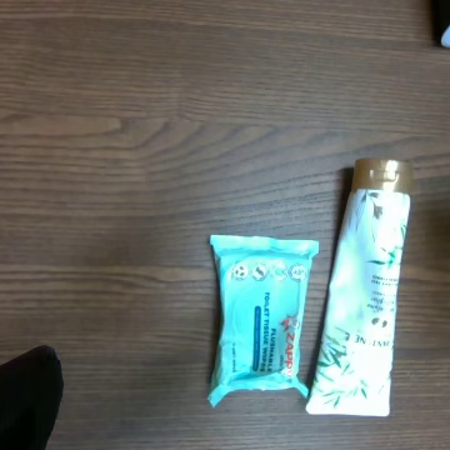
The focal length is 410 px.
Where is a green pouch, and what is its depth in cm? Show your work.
Location: (263, 264)
Edge pixels: (263, 389), (264, 238)
Span in pixels = √((264 - 263)² + (389 - 238)²) = 151 px
Physical span ≈ 11.6 cm
Distance = focal length × physical span / span in pixels = 410 × 11.6 / 151 = 31.5 cm
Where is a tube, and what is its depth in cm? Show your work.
Location: (355, 360)
Edge pixels: (347, 414), (372, 160)
Span in pixels = √((372 - 347)² + (414 - 160)²) = 255 px
Physical span ≈ 20.6 cm
Distance = focal length × physical span / span in pixels = 410 × 20.6 / 255 = 33.1 cm
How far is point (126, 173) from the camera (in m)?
0.334
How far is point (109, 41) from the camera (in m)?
0.342
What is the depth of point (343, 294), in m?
0.332
